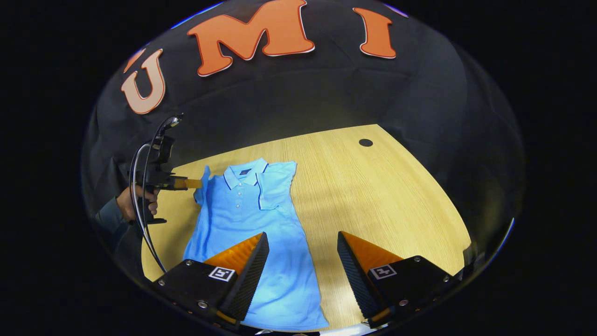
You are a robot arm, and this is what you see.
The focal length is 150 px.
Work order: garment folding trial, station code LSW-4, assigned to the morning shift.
(1) Work out how much farther the spot at pixel x=184, y=142 lies from the camera than the wooden worktop located at x=372, y=200 does.
Solution: roughly 7.2 inches
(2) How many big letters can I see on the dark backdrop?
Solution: There are three big letters.
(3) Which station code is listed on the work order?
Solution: The station code is LSW-4.
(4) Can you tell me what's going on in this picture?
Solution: A light blue polo shirt is laid out on a wooden table in front of a gripper, with another gripper held by a hand on the left and big letters on a dark backdrop behind.
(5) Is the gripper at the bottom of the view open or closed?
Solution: The gripper is open.
(6) distance camera the spot at pixel x=236, y=186
Solution: roughly 17.0 inches
(7) What is the distance between the camera and the light blue polo shirt located at x=252, y=219?
Solution: roughly 13.1 inches
